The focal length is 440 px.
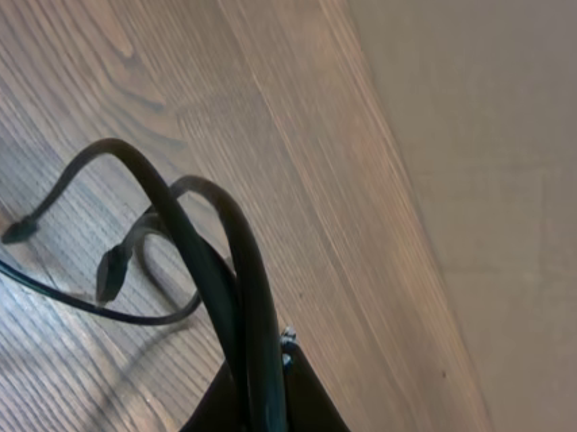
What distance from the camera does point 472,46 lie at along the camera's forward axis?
0.41 meters

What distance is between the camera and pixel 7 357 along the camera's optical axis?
236mm

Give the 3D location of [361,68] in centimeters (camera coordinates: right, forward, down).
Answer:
(7.7, 46.7, -15.8)

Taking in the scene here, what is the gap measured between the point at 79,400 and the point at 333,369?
24.6 centimetres

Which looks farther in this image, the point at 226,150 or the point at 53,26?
the point at 226,150

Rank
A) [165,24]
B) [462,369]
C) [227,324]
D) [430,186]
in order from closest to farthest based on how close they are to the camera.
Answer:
[227,324] < [165,24] < [430,186] < [462,369]

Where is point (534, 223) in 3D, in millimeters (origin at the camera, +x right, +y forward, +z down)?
(267, 482, 8)

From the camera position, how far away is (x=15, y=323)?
0.782ft

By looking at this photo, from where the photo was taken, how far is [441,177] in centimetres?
51.2

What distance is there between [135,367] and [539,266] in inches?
17.65

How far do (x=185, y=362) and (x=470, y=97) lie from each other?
36.1cm

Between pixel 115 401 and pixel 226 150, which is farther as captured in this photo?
pixel 226 150

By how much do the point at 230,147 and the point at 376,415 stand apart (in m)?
0.34

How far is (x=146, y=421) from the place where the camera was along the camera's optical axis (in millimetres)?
295

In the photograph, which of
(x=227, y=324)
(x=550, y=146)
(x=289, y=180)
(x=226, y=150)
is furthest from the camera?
(x=550, y=146)

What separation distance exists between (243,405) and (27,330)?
0.23 metres

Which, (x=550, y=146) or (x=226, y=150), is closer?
(x=226, y=150)

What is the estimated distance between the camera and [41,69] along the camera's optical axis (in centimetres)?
24.6

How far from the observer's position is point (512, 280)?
0.54 meters

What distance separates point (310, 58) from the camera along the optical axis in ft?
1.34

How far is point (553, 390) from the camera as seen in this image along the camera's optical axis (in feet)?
2.01

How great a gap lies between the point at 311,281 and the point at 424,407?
0.28 meters

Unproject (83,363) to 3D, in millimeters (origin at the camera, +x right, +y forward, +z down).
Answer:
(-126, 265, 90)
